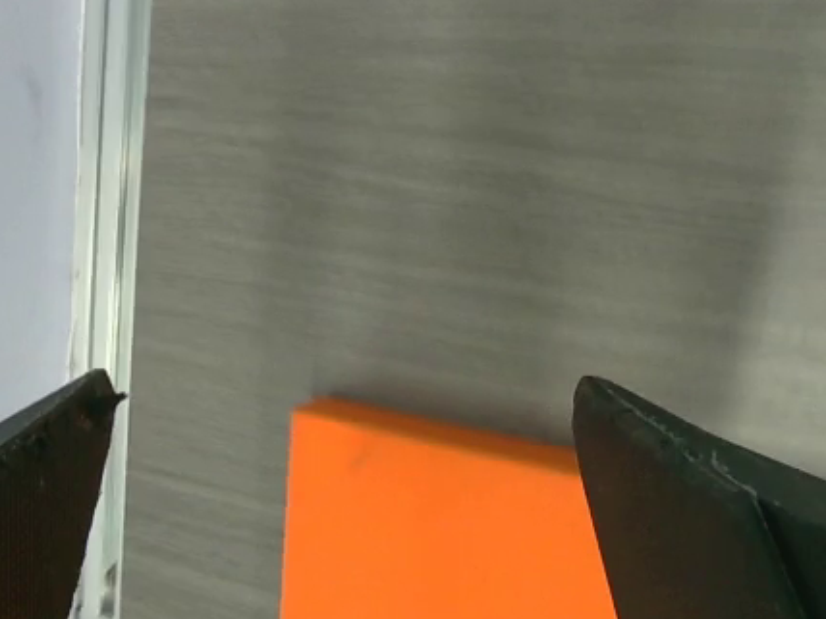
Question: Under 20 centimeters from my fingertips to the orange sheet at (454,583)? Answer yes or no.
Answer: yes

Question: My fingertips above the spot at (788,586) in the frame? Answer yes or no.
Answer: yes

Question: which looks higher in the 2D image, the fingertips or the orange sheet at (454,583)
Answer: the fingertips

